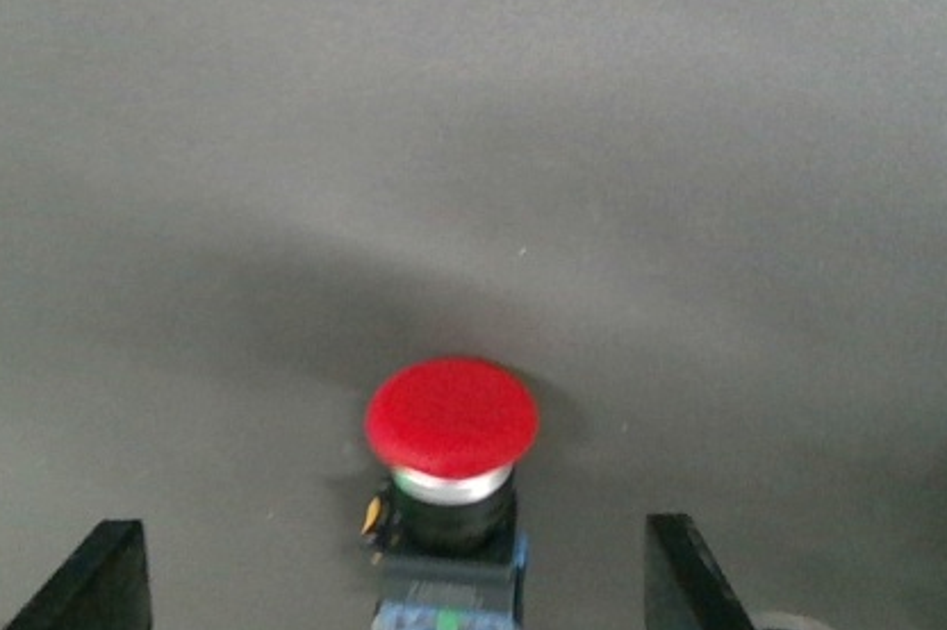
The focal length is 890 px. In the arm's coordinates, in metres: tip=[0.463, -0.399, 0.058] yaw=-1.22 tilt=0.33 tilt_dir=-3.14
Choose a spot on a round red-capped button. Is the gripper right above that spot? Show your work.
Round red-capped button: at (456, 417)
Going straight down, the gripper lands at: (421, 484)
Offset right in the picture ≈ 0.007 m
Offset up in the picture ≈ 0.009 m
Picture right, in the arm's axes = (cos(yaw), sin(yaw)) = (cos(-1.22), sin(-1.22)) = (0.344, -0.939)
Picture up, in the arm's axes = (-sin(yaw), cos(yaw)) = (0.939, 0.344)
Move = offset right × picture right + offset up × picture up = 0.007 × (0.344, -0.939) + 0.009 × (0.939, 0.344) = (0.011, -0.003) m
Target = tip + move = (0.463, -0.399) + (0.011, -0.003) = (0.474, -0.402) m
Distance to move = √(0.011² + (-0.003)²) = 0.011 m
Lined up (within 0.02 m)? 0.011 < 0.02, so yes
